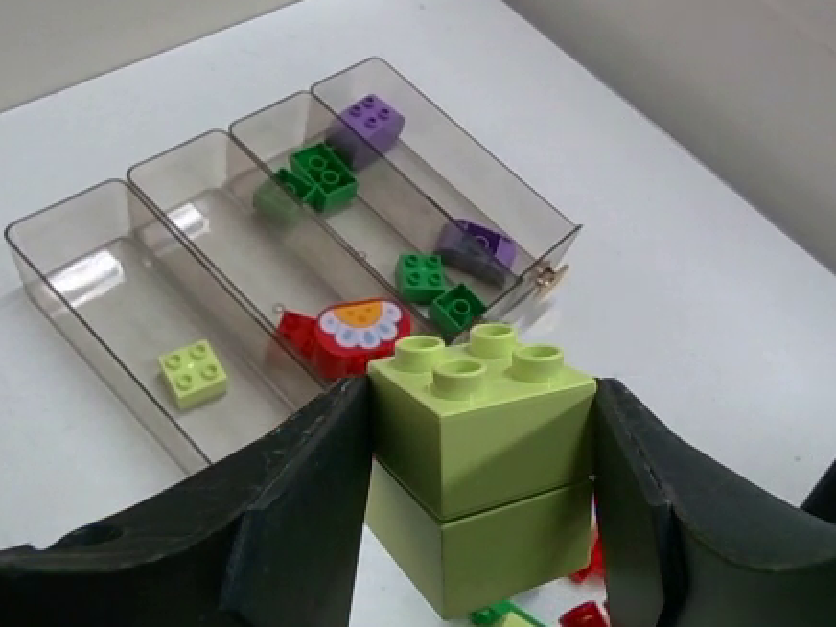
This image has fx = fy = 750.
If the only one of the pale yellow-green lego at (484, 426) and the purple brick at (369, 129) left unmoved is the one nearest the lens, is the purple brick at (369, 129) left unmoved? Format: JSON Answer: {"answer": "no"}
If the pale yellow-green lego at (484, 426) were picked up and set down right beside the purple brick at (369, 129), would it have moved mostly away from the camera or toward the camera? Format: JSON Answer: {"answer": "away from the camera"}
